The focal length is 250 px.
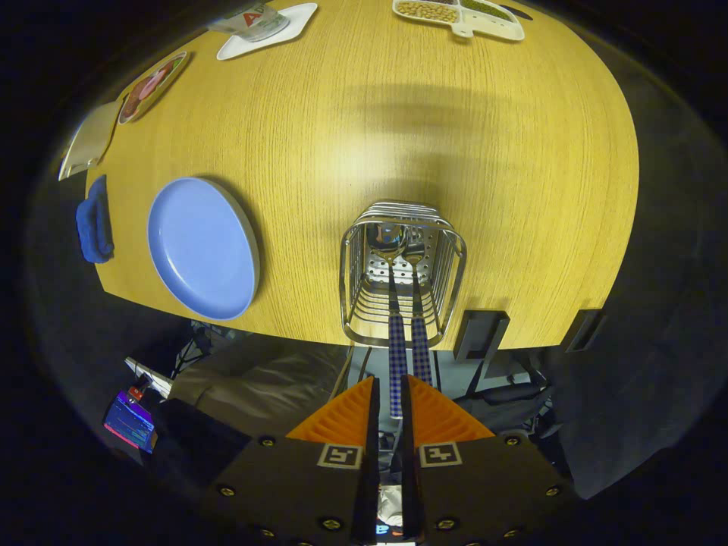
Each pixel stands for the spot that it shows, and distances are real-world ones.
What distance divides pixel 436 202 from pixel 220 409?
45.5 centimetres

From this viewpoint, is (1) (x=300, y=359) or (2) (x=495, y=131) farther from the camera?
(1) (x=300, y=359)

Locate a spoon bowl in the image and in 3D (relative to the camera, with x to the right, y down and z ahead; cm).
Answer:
[387,235], at (2.1, -4.0, 22.5)

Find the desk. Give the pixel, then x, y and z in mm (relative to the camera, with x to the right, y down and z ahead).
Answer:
[509, 151], at (137, -141, 185)

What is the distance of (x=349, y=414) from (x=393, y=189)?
0.22 m

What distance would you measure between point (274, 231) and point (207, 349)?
57.43 inches

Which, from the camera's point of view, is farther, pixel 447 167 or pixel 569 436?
pixel 569 436

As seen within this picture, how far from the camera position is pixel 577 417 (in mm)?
392

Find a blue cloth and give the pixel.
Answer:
(94, 221)

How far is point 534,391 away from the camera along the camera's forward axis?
2.247 feet

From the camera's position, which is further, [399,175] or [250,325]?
[250,325]

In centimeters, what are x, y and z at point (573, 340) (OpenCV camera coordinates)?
(29.9, 11.0, 25.1)

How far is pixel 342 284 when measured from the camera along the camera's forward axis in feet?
0.56

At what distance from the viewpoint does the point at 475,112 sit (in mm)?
174

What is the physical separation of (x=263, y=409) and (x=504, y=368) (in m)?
1.31

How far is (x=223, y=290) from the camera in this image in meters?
0.31

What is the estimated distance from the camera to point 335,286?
0.953 feet

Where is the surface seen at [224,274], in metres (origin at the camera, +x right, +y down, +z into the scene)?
(-0.190, 0.000, 0.299)

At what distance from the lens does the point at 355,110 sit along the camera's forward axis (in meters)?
0.20

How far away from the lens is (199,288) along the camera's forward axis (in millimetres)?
315
